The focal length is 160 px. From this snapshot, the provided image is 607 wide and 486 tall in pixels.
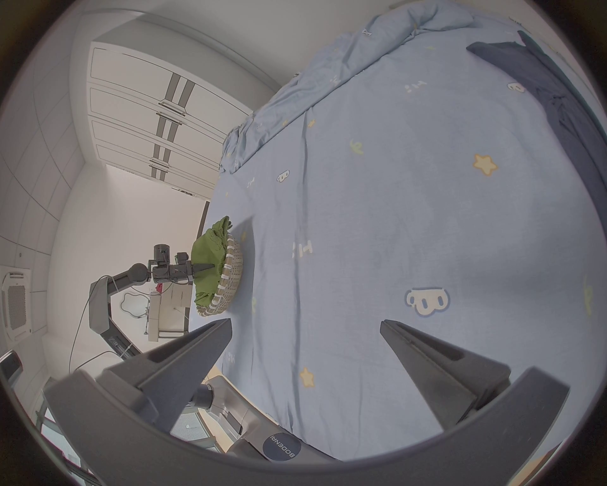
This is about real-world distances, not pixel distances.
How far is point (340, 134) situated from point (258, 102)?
1.133 meters

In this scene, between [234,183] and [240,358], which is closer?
[240,358]

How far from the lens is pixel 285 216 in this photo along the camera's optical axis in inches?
15.40

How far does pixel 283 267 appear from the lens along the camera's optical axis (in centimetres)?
34.7

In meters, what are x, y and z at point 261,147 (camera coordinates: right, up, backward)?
(-0.186, 0.424, -0.658)

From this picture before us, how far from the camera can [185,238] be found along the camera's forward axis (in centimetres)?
223.4

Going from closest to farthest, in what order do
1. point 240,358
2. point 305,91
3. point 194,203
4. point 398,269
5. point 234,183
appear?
point 398,269 < point 240,358 < point 305,91 < point 234,183 < point 194,203

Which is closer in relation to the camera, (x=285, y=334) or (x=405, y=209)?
(x=405, y=209)

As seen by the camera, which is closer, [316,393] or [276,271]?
[316,393]

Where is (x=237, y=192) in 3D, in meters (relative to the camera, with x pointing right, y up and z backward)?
(-0.297, 0.227, -0.693)

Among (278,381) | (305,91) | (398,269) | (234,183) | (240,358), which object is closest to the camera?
(398,269)

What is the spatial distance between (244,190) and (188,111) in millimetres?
1015

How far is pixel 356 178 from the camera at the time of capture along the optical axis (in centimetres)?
27.4

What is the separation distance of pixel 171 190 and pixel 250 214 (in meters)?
2.277

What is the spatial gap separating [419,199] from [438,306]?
5.54 inches

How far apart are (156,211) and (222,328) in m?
2.682

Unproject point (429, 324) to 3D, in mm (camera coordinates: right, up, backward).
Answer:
(149, -96, -150)

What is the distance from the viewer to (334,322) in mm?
237

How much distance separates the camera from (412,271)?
182mm

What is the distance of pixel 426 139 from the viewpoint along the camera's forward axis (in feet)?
0.640

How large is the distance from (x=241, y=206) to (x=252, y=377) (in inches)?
22.15

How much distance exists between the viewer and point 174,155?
49.54 inches

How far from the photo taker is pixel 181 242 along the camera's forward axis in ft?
7.191
